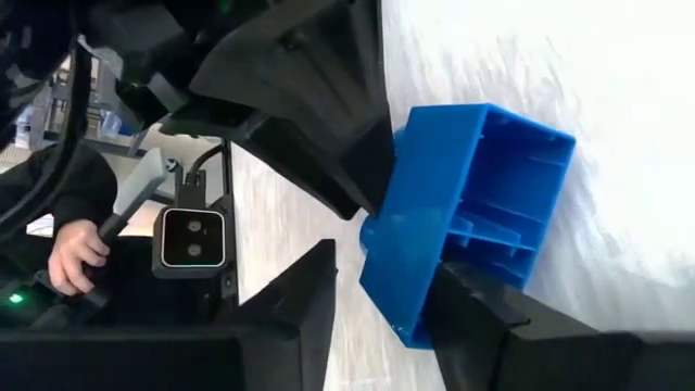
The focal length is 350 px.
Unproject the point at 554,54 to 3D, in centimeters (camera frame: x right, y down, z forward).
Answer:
(6.9, -4.6, 11.4)

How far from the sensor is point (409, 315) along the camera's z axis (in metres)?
0.094

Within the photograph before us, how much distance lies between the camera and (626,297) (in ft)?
0.305

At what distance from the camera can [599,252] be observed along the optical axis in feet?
0.323

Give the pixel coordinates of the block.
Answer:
(468,212)

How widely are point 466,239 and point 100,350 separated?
0.082 m

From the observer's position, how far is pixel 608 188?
0.099 m

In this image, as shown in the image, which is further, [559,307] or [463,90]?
[463,90]

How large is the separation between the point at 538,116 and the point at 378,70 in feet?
0.184

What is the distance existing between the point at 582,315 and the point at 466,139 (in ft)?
0.203

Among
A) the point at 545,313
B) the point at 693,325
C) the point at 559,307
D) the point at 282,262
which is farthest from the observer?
the point at 282,262

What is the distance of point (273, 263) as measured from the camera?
232 millimetres

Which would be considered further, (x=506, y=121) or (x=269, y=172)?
(x=269, y=172)

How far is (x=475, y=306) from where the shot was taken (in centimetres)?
7.2

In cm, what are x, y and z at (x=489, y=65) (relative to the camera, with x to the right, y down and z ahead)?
(5.4, -4.9, 13.2)

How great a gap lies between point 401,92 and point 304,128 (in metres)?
0.076

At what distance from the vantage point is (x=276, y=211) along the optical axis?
0.237 meters

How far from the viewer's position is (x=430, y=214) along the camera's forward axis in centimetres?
9.7
